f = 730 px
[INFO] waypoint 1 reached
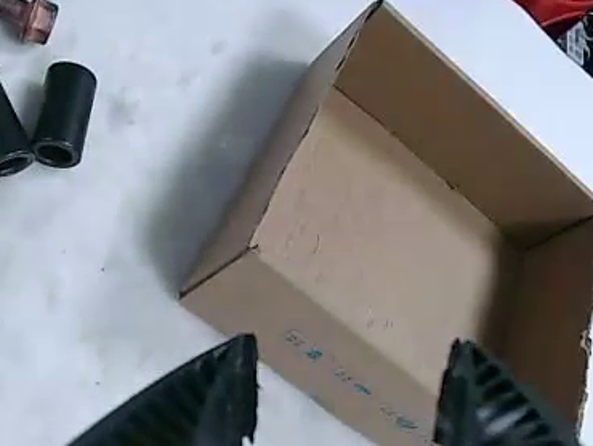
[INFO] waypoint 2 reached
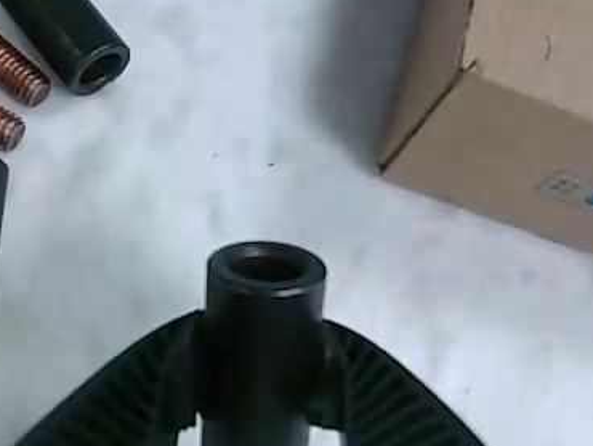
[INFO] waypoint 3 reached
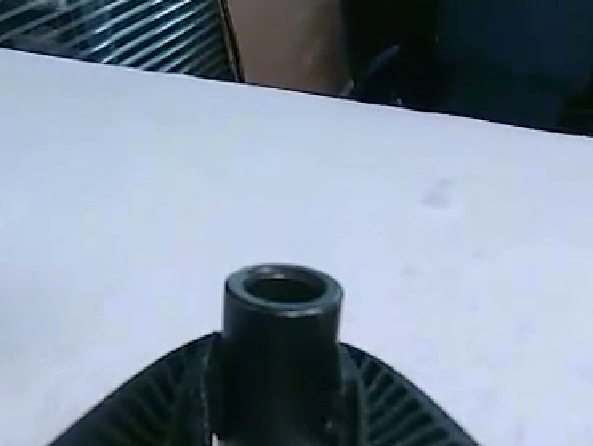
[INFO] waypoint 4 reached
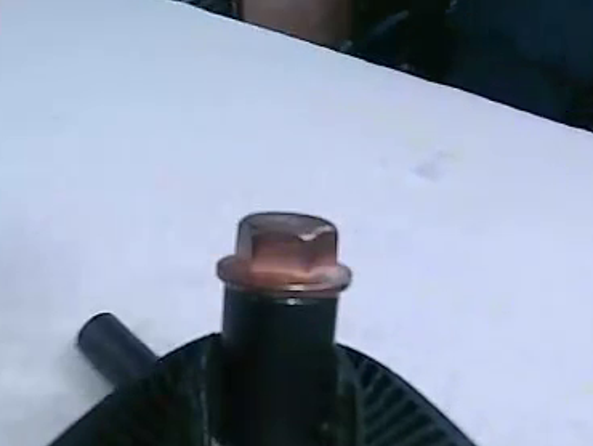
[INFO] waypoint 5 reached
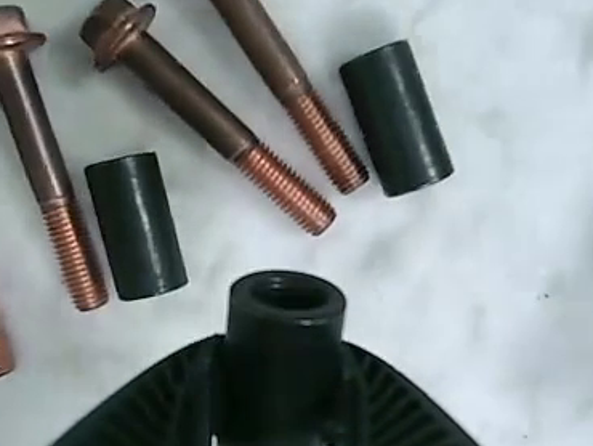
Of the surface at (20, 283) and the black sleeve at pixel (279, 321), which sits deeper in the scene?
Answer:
the surface at (20, 283)
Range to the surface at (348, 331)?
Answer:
0.181 m
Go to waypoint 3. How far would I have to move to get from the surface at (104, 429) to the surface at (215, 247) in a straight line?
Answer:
0.247 m
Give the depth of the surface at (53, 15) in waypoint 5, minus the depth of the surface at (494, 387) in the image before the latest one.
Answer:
-0.081 m
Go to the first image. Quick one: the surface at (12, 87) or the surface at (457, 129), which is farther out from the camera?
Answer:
the surface at (457, 129)
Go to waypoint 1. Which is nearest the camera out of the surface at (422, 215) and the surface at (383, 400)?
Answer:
the surface at (383, 400)
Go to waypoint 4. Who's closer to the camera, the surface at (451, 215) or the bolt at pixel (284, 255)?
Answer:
the bolt at pixel (284, 255)
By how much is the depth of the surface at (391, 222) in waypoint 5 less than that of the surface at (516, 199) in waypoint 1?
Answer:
0.154 m
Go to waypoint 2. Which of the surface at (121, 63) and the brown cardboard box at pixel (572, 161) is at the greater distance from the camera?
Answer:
the surface at (121, 63)
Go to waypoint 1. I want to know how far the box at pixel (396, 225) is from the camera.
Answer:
0.310 m
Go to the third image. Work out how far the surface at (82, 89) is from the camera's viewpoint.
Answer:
0.511 m
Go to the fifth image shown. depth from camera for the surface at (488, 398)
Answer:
0.183 m
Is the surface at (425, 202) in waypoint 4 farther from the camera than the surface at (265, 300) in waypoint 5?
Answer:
yes
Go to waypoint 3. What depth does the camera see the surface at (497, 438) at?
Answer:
0.243 m
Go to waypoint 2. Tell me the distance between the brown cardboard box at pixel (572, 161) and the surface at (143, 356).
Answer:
0.088 m
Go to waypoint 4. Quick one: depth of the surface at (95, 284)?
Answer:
0.286 m
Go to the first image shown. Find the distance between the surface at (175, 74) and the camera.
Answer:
0.284 m
